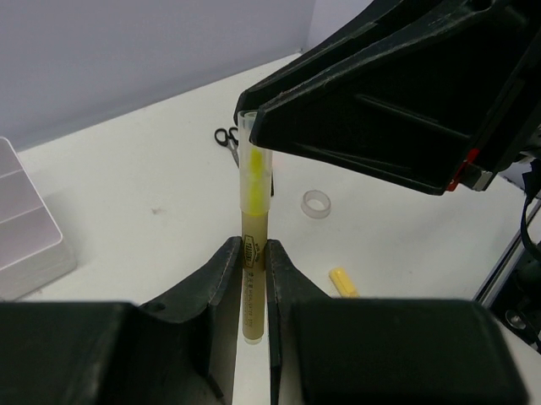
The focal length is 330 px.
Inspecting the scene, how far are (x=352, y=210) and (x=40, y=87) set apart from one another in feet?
1.944

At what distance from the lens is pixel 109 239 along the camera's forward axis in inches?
19.54

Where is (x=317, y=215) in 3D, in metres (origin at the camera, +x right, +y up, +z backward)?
(0.087, -0.013, -0.574)

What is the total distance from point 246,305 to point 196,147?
0.532 meters

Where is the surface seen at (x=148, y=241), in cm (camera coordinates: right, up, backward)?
(-18.0, -5.1, -50.2)

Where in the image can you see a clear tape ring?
[317,203]

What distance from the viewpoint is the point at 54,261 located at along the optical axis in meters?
0.425

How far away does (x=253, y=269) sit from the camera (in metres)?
0.145

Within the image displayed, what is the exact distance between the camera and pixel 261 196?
0.127 meters

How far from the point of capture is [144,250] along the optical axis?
0.493m

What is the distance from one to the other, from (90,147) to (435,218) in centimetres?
65.4

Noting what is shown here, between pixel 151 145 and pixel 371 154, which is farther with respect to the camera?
pixel 151 145

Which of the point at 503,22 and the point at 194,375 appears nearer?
the point at 194,375

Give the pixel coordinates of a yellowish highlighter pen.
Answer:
(254,180)

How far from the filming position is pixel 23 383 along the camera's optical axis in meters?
0.029

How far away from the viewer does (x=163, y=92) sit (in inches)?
29.92

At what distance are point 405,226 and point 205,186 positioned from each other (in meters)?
0.362

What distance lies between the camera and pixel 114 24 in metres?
0.585

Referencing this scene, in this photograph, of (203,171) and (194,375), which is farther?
(203,171)
